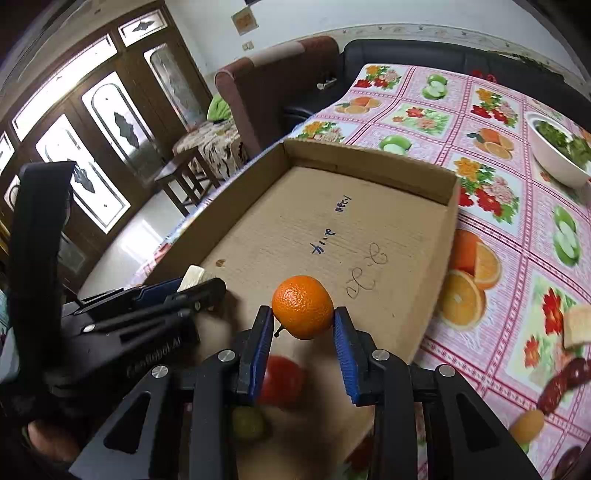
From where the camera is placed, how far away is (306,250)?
19.2 cm

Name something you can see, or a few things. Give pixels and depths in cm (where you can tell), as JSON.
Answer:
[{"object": "small yellow-orange fruit", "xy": [528, 424]}, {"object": "pale chunk", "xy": [578, 326]}, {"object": "red fruit", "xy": [282, 380], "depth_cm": 11.1}]

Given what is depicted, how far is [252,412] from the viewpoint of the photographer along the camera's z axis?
11.4 centimetres

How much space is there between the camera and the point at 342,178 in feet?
0.77

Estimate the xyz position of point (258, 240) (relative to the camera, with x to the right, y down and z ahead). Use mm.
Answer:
(-41, -13, 213)

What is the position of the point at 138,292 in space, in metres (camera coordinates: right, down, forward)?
(-0.132, 0.031, 0.148)

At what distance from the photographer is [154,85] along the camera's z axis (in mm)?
1737

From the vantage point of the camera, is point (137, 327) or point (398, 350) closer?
point (137, 327)

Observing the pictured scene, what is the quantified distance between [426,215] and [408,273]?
64mm

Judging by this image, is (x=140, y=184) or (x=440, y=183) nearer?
(x=440, y=183)

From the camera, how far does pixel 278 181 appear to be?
264 mm

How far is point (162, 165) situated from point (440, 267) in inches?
126.75

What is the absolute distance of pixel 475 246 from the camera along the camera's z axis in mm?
152

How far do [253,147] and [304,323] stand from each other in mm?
1404

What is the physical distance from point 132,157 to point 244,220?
2935mm

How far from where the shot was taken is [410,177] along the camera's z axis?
187 mm

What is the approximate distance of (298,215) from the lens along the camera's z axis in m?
0.22

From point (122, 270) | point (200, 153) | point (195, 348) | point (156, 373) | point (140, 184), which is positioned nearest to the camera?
point (156, 373)
